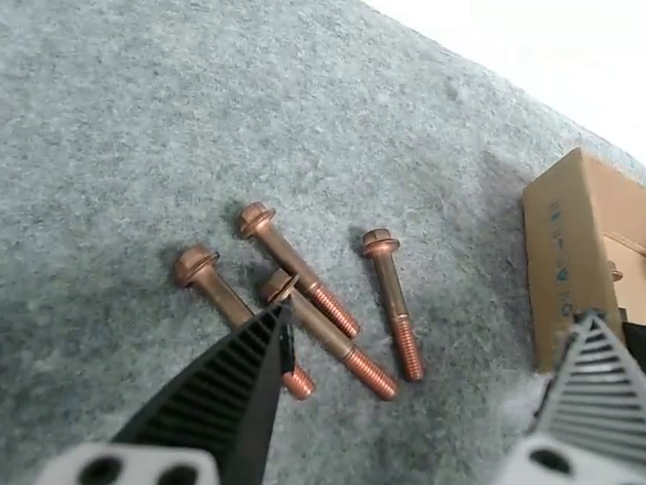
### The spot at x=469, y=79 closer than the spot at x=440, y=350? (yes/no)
no

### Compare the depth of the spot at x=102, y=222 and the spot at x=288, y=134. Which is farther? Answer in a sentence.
From the camera's viewpoint, the farther of the spot at x=102, y=222 and the spot at x=288, y=134 is the spot at x=288, y=134.

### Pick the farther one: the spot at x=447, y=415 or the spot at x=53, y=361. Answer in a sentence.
Looking at the spot at x=447, y=415 and the spot at x=53, y=361, the one further back is the spot at x=447, y=415.

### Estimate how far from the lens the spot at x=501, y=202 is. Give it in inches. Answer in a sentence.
Seen from the camera, the spot at x=501, y=202 lies at a depth of 14 inches.

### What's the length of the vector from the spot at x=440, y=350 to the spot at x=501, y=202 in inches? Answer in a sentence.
The straight-line distance between the spot at x=440, y=350 and the spot at x=501, y=202 is 6 inches.

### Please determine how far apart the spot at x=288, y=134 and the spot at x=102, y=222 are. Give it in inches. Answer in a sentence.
From the spot at x=288, y=134 to the spot at x=102, y=222 it is 5 inches.

